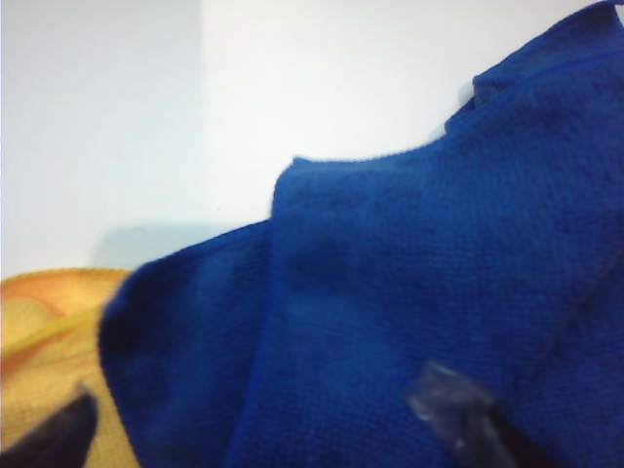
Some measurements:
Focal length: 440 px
required lateral move for the yellow cloth at [51, 307]: Left
fingertips → the blue rag at [269, 345]: 3 centimeters
end effector approach offset of the yellow cloth at [51, 307]: 4 centimeters
